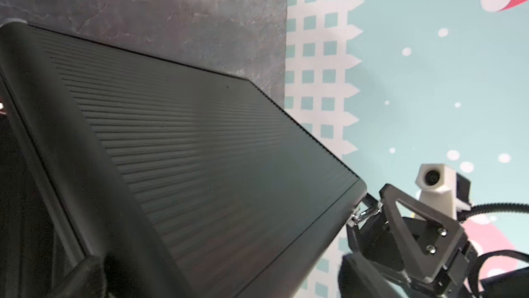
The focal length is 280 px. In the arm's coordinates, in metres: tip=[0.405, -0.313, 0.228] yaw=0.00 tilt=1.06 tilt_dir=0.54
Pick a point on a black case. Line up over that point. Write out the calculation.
Black case: at (187, 183)
Going straight down, the gripper lands at: (192, 260)
Offset right in the image ≈ 0.028 m
Offset up in the image ≈ 0.017 m
Image right, in the arm's axes = (cos(yaw), sin(yaw)) = (cos(0.00), sin(0.00)) = (1.000, 0.000)
Image up, in the arm's axes = (-sin(yaw), cos(yaw)) = (0.000, 1.000)
Move = offset right · image right + offset up · image up = 0.028 · (1.000, 0.000) + 0.017 · (0.000, 1.000) = (0.028, 0.017) m
Target = tip + move = (0.405, -0.313) + (0.028, 0.017) = (0.433, -0.296) m
Distance to move = √(0.028² + 0.017²) = 0.033 m
Lined up already (within 0.02 m)? 0.033 ≥ 0.02, so no
